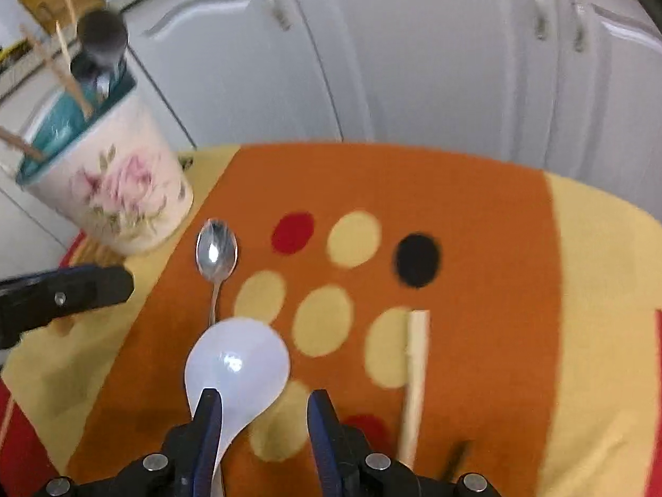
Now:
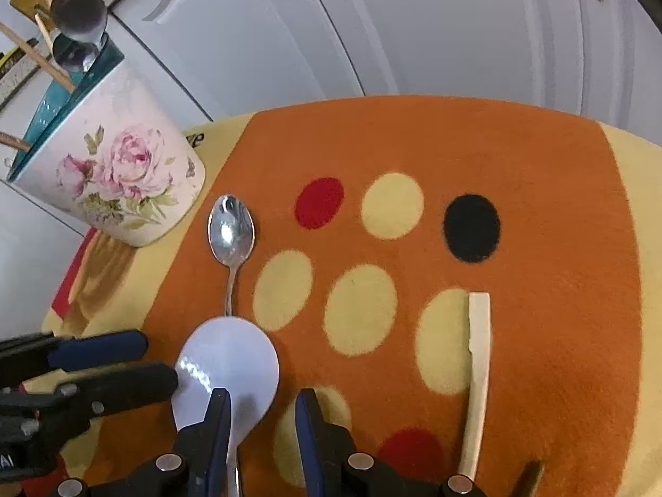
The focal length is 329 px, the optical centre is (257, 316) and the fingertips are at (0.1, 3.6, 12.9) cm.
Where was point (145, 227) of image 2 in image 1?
[137, 240]
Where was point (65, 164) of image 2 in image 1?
[77, 176]
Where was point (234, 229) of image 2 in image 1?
[220, 250]
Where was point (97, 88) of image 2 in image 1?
[115, 111]
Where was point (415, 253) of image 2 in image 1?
[370, 278]
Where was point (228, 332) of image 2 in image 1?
[212, 335]
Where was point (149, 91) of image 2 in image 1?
[154, 117]
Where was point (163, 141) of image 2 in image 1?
[162, 165]
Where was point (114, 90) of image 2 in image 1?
[128, 115]
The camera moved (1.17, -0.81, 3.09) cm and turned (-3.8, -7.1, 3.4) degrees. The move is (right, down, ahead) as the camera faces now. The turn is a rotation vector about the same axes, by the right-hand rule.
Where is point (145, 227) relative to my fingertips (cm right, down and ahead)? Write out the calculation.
Same point in image 1: (137, 240)
Lens distortion: small
Without the rotation = (137, 240) rotated by (3.8, 7.1, -3.4) degrees = (175, 226)
Disparity in x = 175 - 145 = 30 px
Pixels from centre = 175 - 257 = -82 px
Depth = (focal length * move right - pixels from centre * move ahead) / disparity = (329 * 1.17 - (-82) * 3.09) / 30 = (384.93 - (-253.38)) / 30 = 638.31 / 30 = 21.3 cm
Right of the camera ~ -7.7 cm
Down from the camera ~ -6.1 cm
From the fingertips = (right, down, depth) - fingertips = (-7.7, -6.1, 21.3) - (0.1, 3.6, 12.9) = (-7.8, -9.7, 8.4) cm
Between the fingers? no
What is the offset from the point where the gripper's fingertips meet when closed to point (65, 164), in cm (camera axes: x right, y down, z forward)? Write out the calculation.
Same point in image 1: (77, 176)
Lens distortion: too large to triangulate
Depth by eye ~ 15.0 cm
Right of the camera ~ -11.0 cm
Down from the camera ~ -8.7 cm
From the fingertips = (right, down, depth) - fingertips = (-11.0, -8.7, 15.0) - (0.1, 3.6, 12.9) = (-11.1, -12.3, 2.1) cm
Between the fingers? no
